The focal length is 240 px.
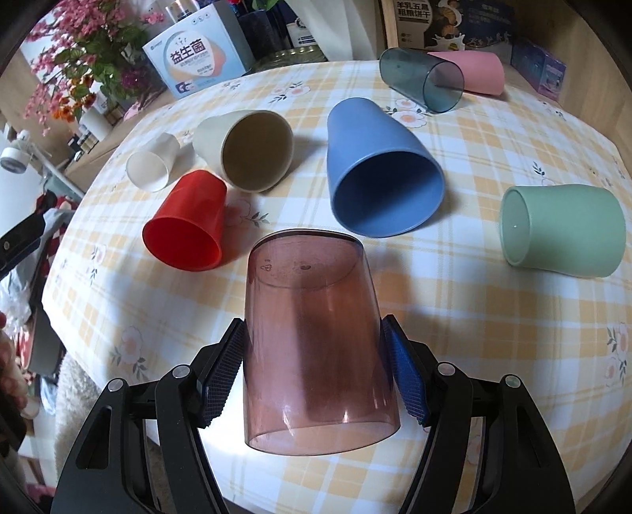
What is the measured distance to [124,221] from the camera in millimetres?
265

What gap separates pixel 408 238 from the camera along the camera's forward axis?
0.16m

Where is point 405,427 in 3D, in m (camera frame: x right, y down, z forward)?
(0.055, 0.097, 0.113)

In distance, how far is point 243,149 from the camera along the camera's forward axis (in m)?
0.21

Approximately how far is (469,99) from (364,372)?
357 millimetres

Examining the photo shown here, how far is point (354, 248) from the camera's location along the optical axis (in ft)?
0.39

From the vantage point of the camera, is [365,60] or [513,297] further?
[365,60]

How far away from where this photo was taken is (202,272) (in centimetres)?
19.2

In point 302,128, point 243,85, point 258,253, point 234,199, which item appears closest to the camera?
point 258,253

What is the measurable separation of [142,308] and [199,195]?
0.13 meters

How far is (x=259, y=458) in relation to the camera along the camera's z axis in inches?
4.73

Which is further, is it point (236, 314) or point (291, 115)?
point (291, 115)

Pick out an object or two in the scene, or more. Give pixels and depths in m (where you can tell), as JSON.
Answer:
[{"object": "clear brown cup", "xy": [316, 348]}, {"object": "checked tablecloth", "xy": [474, 316], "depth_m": 0.130}]

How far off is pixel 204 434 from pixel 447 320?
0.612ft

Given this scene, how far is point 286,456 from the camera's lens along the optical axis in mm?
119

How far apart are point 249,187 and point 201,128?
96 millimetres

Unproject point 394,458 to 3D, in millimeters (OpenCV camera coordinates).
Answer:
(49, 117, 105)

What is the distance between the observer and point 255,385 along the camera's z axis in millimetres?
85
